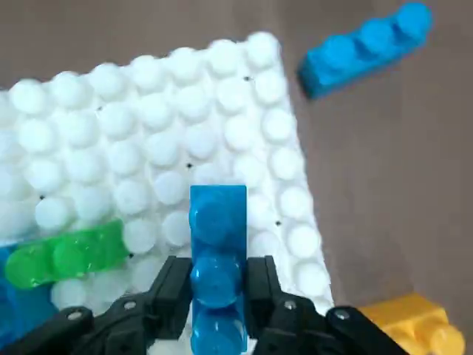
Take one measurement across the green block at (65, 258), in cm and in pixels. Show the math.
Physical size: about 3.0 cm
Edge pixels: (60, 234), (70, 276)
Size in the image = sqrt((70 - 60)^2 + (276 - 234)^2) = 43 px
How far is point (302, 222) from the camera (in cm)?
23.1
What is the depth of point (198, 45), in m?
0.263
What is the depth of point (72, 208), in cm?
22.7
